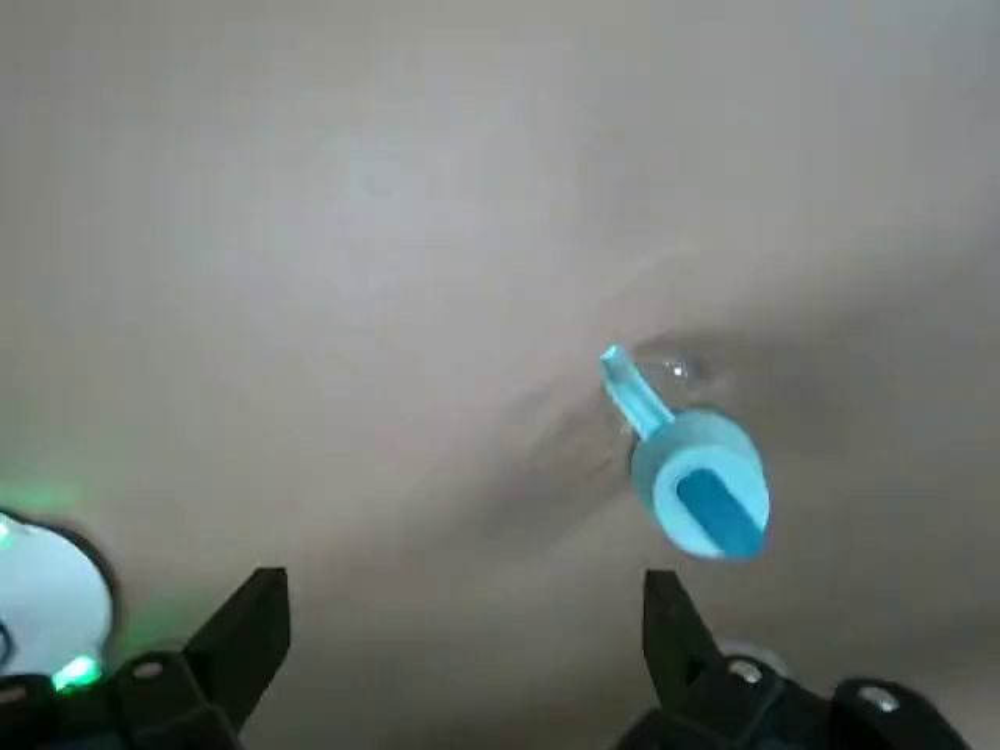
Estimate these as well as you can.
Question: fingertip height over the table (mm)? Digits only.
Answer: 341

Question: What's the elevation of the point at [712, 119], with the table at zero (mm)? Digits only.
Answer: 0

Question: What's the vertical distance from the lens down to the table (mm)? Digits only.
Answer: 482

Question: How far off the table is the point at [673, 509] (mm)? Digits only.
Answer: 192

